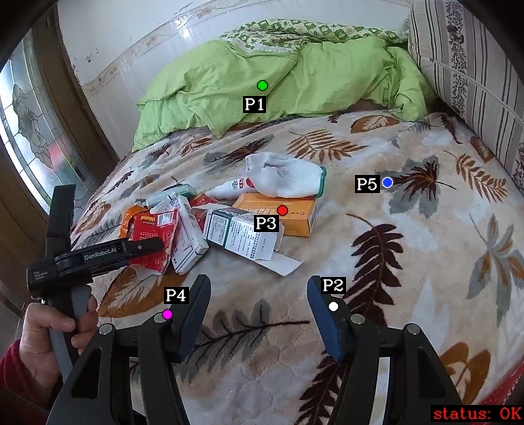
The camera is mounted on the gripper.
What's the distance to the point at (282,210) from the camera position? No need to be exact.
Roughly 22 cm.
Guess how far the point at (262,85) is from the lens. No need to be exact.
That's 46 cm.
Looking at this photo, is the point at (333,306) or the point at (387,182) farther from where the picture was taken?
I'd go with the point at (387,182).
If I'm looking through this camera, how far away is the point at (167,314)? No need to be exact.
It's about 8 cm away.
